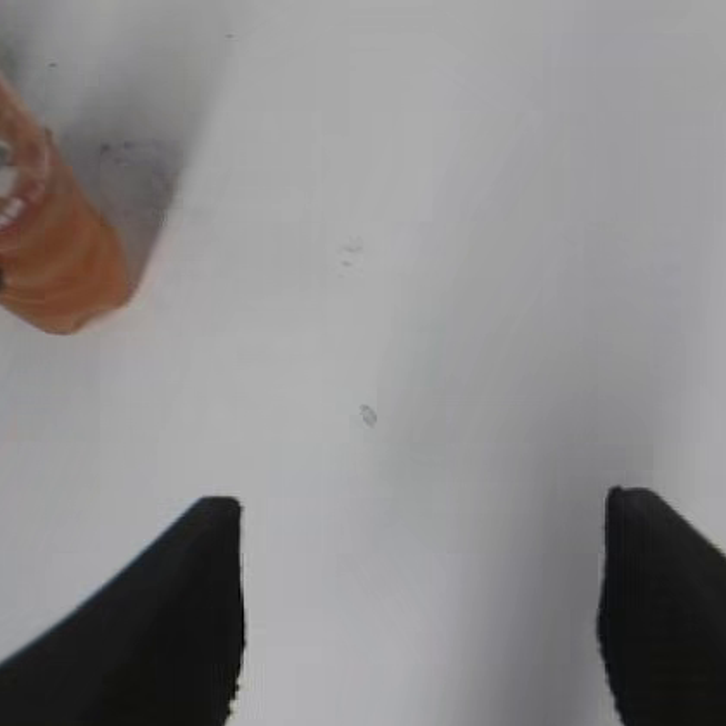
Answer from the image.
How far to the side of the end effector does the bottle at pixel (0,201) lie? 14.3 cm left
